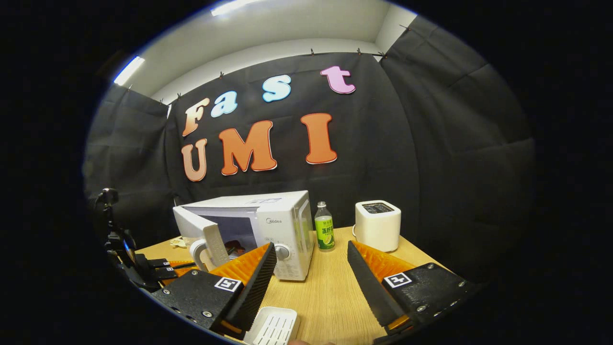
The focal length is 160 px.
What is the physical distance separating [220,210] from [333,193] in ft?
1.746

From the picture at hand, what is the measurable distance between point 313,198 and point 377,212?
0.397 m

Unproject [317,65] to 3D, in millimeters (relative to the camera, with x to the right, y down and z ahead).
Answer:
(59, -802, 721)

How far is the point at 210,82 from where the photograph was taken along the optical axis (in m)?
0.795

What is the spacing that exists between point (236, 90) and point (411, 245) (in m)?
1.279

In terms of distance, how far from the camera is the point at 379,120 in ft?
2.282

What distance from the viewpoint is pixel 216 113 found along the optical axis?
79.0 centimetres

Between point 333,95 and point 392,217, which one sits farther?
point 333,95

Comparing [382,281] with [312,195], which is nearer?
[382,281]

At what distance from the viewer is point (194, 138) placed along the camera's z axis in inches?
32.11

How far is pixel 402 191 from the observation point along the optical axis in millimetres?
691

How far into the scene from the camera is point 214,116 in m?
0.792

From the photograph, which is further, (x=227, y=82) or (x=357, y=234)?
(x=227, y=82)

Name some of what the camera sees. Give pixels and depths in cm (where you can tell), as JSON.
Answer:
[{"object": "white ribbed plastic tray", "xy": [273, 327]}, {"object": "light wooden table", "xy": [330, 287], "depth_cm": 27.5}, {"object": "white boxy microwave oven", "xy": [268, 225], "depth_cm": 29.2}, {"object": "green-labelled clear bottle", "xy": [324, 232]}, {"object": "white toaster", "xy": [377, 224], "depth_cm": 36.1}]

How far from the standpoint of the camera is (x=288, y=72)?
2.422 ft

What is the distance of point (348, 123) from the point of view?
0.715 m

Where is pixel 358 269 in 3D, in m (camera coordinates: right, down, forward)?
(0.043, 0.090, 0.102)

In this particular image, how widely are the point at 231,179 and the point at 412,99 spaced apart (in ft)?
3.853
